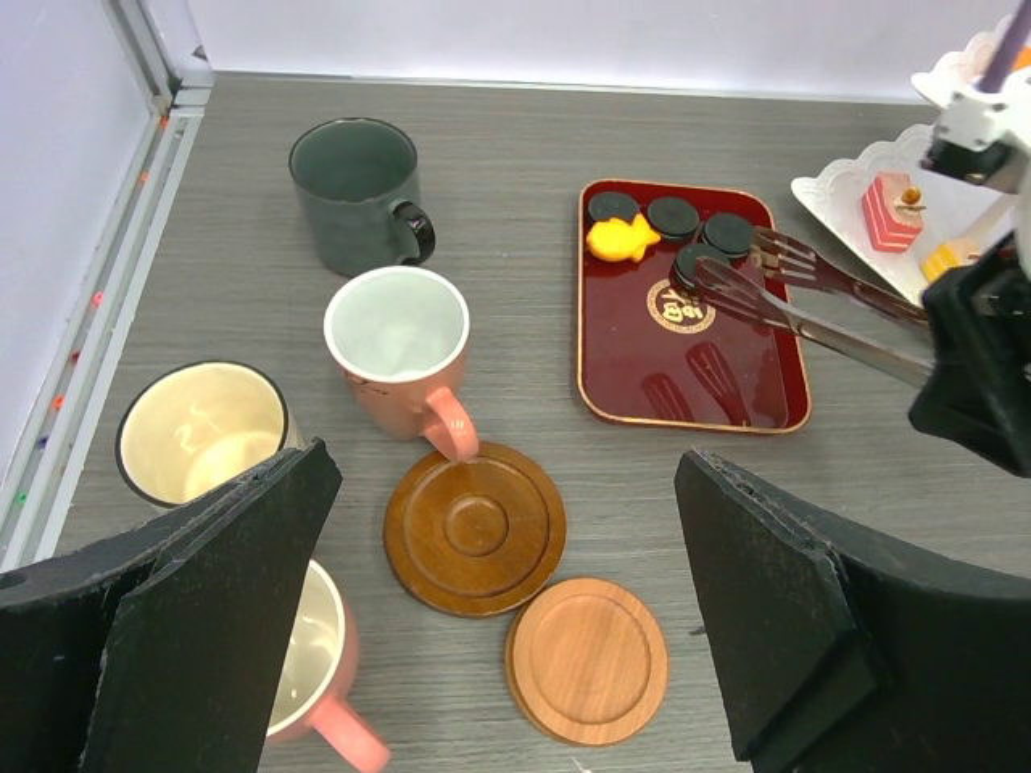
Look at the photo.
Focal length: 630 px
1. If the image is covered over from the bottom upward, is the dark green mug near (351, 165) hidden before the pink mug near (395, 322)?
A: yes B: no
B
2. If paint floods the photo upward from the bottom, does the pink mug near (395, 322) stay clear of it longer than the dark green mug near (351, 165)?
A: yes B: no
B
